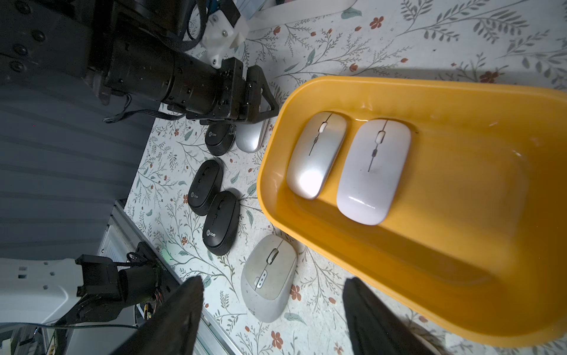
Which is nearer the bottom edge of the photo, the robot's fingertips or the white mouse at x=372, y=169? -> The robot's fingertips.
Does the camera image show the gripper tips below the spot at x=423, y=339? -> No.
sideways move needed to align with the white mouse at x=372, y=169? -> 103 mm right.
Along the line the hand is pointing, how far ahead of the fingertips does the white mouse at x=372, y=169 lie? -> About 131 mm.
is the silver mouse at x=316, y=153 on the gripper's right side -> Yes.
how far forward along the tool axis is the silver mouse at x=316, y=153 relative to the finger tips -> About 172 mm.
